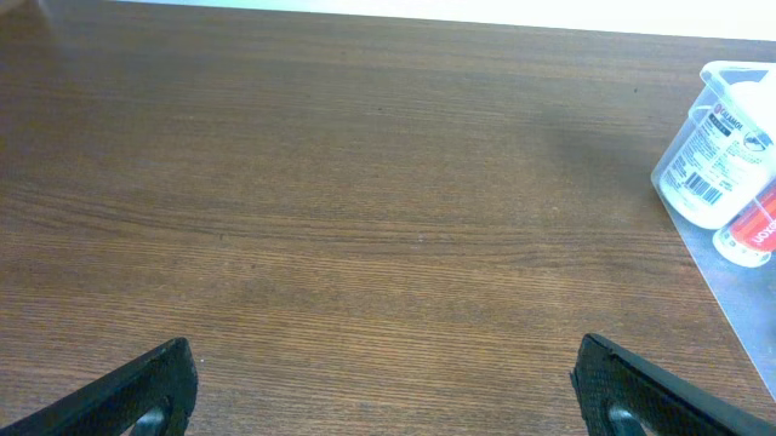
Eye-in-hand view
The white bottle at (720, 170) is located 0.304 metres from the end effector's fingertips.
